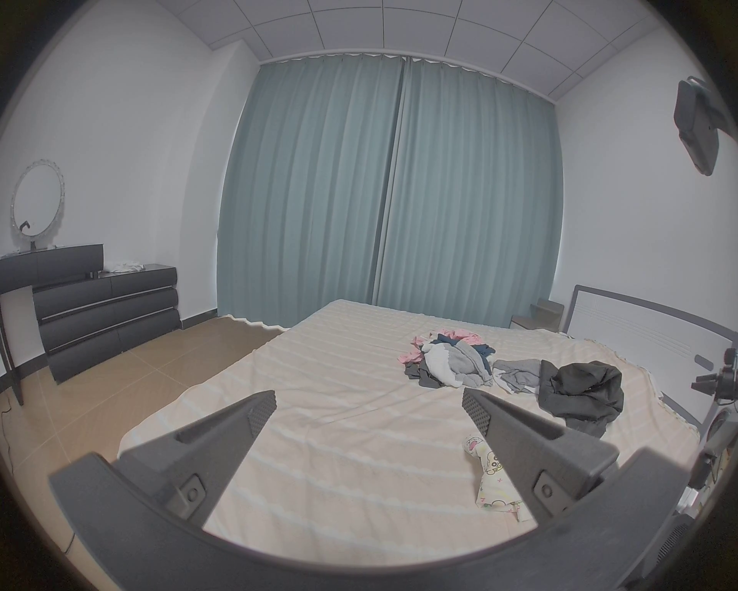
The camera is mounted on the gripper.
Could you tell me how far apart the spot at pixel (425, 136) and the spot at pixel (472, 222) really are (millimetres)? Looks like 840 mm.
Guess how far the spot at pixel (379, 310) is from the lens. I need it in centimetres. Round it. 141 cm.
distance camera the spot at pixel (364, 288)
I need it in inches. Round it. Its depth is about 66 in.
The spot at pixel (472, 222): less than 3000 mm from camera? Yep
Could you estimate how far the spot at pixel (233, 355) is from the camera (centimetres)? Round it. 124 cm from the camera.
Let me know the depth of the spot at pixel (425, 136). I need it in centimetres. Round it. About 136 cm.
